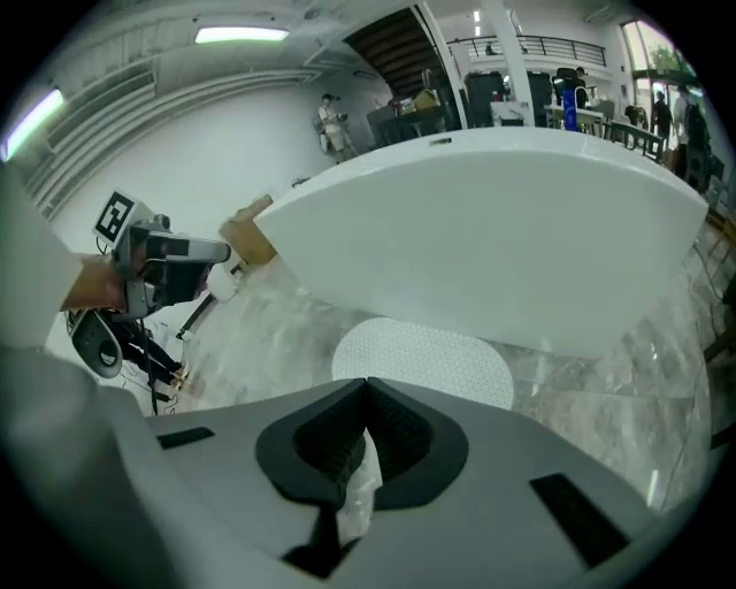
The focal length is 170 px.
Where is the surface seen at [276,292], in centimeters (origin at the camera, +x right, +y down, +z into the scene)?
(-74.4, -0.6, 138.3)

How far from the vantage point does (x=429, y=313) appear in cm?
61.1

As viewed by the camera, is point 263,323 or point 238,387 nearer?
point 238,387

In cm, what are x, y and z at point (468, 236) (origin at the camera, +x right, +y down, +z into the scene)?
(22.3, -12.3, 33.1)

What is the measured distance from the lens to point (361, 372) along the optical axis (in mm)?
649

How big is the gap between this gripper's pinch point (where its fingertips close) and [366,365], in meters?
0.602

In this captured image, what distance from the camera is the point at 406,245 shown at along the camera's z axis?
1.448 ft

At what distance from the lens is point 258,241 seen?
1862 mm

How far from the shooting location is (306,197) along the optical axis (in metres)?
0.468

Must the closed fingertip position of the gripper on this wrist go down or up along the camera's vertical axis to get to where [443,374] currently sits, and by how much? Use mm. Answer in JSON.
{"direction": "down", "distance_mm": 223}

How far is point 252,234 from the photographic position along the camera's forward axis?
5.855ft

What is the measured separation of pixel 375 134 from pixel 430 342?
360.6cm

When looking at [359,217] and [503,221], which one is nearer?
[503,221]

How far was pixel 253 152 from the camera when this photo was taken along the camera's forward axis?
2.114 m

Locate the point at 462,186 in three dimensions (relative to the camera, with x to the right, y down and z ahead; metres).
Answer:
(0.179, -0.194, 0.262)

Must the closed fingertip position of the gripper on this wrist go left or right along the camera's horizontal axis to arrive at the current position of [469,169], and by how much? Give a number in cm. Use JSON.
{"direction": "right", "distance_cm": 18.6}

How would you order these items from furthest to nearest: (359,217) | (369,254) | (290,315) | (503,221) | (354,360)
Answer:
(290,315)
(354,360)
(369,254)
(359,217)
(503,221)

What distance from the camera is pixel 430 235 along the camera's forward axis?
380mm

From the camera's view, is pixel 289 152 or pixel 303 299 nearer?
pixel 303 299

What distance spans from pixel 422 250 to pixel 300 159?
3.809 metres

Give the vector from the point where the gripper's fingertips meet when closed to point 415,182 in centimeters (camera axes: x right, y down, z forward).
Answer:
(10.9, -27.3, 19.6)

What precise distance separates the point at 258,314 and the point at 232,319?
414mm

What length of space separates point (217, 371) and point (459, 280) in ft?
4.973

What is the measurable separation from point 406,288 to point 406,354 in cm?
26.1

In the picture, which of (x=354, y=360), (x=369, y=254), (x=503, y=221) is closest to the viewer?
(x=503, y=221)

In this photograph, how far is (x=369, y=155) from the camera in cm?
84.3

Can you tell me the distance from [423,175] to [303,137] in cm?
409.1
